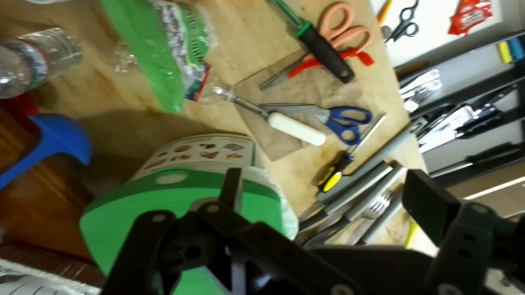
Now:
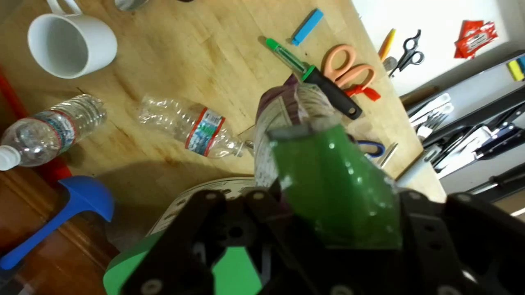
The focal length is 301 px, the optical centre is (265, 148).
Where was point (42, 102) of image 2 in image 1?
[9, 32]
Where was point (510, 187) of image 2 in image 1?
[484, 167]
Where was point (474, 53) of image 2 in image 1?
[467, 30]
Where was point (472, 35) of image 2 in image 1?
[468, 11]
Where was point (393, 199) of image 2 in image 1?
on the gripper
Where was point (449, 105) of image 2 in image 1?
[437, 82]
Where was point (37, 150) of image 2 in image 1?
[4, 80]
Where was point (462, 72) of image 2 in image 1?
[453, 49]
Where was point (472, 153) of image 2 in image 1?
[453, 131]
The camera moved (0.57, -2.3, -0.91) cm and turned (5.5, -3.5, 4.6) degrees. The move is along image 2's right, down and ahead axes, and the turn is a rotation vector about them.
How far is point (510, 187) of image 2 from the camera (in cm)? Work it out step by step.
In image 1: (484, 167)
Lens distortion: small
With the camera's turn undone = (484, 167) rotated by (-5.5, 3.5, -4.6) degrees = (518, 178)
Disparity in y = 178 − 187 = -9 px, too small to triangulate
Depth by eye ≈ 77.1 cm
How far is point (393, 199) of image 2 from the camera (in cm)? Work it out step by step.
In image 1: it moves with the camera, so can't triangulate
Depth by eye ≈ 10.6 cm
